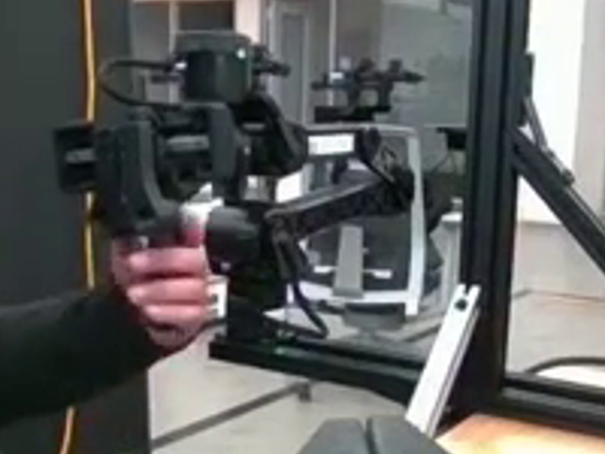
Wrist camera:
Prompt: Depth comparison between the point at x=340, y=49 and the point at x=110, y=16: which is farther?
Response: the point at x=340, y=49

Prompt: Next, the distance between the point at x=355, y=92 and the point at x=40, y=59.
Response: approximately 1.97 m

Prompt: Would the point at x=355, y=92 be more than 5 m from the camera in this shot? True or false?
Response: false

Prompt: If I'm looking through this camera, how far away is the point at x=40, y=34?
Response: approximately 2.25 m

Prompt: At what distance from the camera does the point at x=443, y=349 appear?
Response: approximately 0.77 m

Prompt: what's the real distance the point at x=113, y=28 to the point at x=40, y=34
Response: approximately 0.21 m

